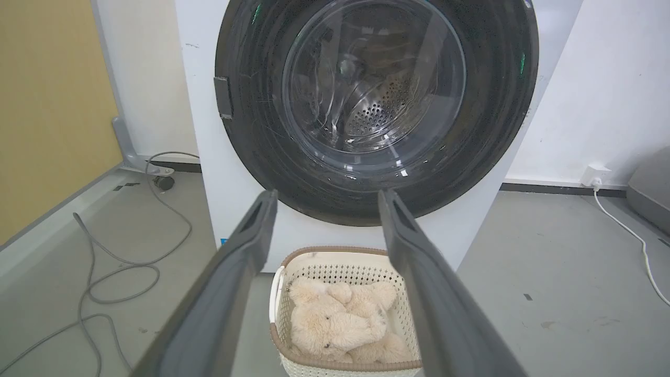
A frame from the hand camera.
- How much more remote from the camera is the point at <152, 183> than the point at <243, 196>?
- The point at <152, 183> is farther by 0.476m.
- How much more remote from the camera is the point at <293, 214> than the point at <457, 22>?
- The point at <293, 214> is farther by 0.178m.
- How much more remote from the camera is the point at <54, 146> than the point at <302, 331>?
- The point at <54, 146> is farther by 0.253m.
